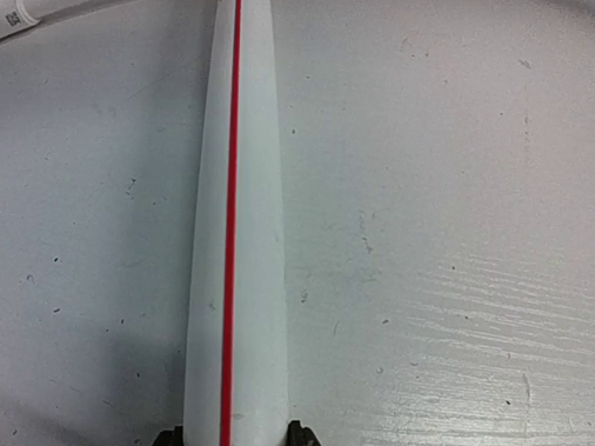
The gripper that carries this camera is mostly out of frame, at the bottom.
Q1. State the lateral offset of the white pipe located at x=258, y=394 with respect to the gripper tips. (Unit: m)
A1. Right 0.004 meters

